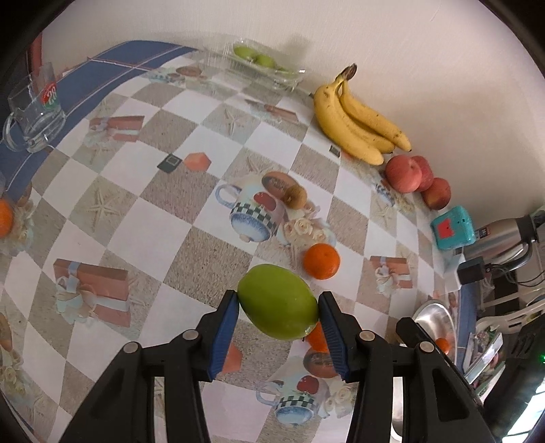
Can you tell how far pixel (202, 117) is from the camera in mm? Return JSON.
Answer: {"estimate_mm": 231}
Please tell me the depth of pixel (118, 212) as seen from the camera. (in mm) Return JSON.
Answer: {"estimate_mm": 161}
Which is more close to camera, pixel (333, 412) or pixel (246, 142)? Return JSON.
Answer: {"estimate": "pixel (333, 412)"}
Give me the depth of pixel (305, 369). (in mm) Return JSON.
Answer: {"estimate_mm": 179}
Can you estimate how far pixel (202, 117) is from pixel (290, 245) in mm? Return JSON.
Answer: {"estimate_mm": 203}
Find which of pixel (135, 220) and pixel (290, 245) lies farther from the camera. Return JSON.
Answer: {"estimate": "pixel (290, 245)"}
